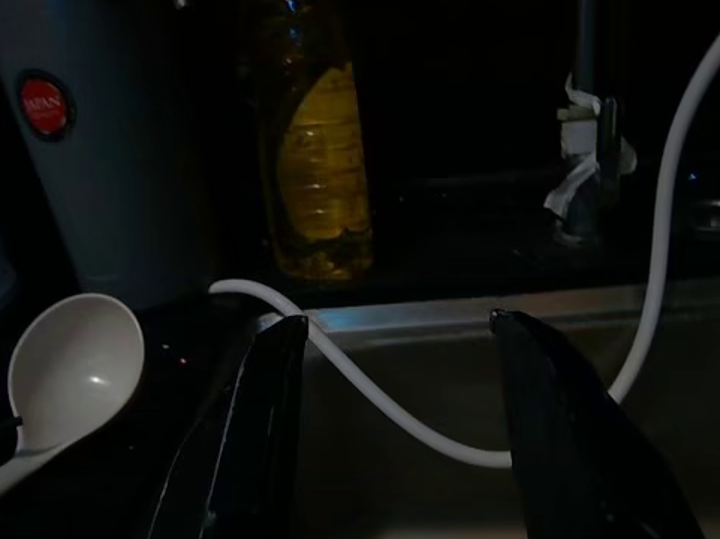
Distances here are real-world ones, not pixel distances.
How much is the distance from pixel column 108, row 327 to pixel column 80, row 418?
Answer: About 4.8 cm.
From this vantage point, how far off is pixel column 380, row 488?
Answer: It's about 44.6 cm away.
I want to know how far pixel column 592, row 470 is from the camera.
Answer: It's roughly 7.1 cm from the lens.
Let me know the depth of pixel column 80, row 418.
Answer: Roughly 30.2 cm.
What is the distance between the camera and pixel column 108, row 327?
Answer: Around 32.0 cm.
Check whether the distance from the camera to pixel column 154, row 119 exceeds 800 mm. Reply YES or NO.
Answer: NO
